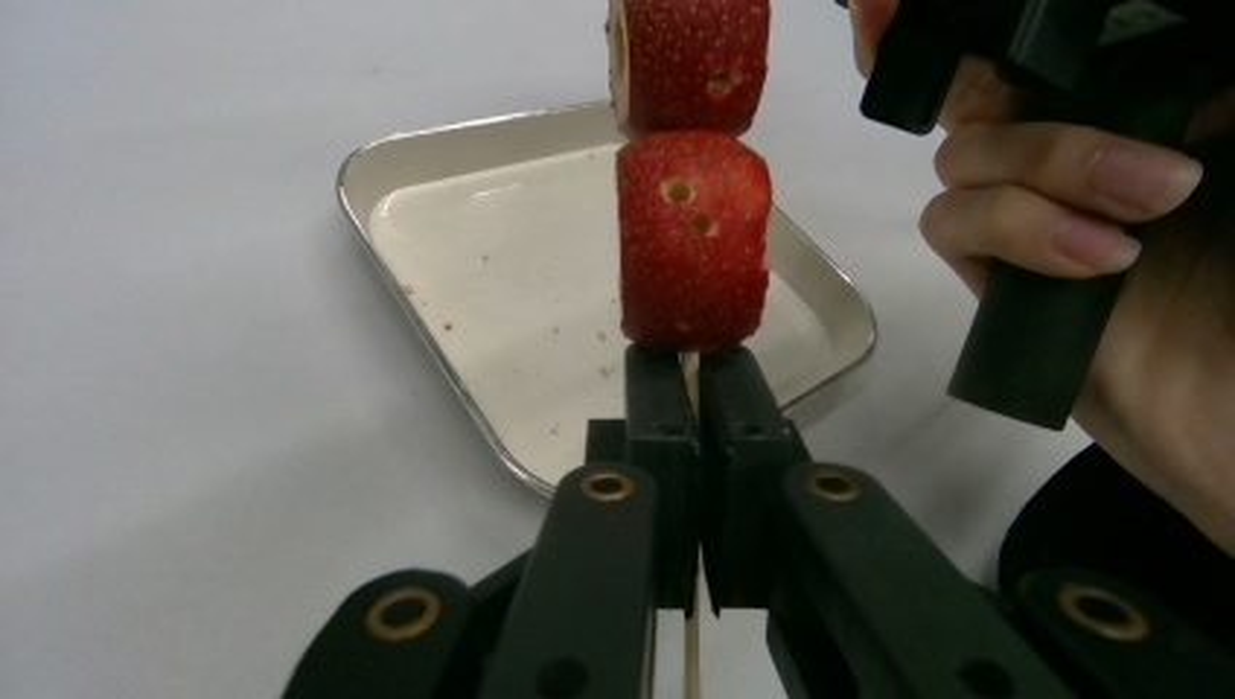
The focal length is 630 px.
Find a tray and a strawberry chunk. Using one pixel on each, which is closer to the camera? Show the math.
Tray: at (479, 199), depth ≈ 23.3 cm
Strawberry chunk: at (691, 176), depth ≈ 8.4 cm
Depths: 8.4 < 23.3
Answer: strawberry chunk
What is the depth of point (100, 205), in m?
0.19
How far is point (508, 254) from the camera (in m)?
0.22
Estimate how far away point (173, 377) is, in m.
0.17
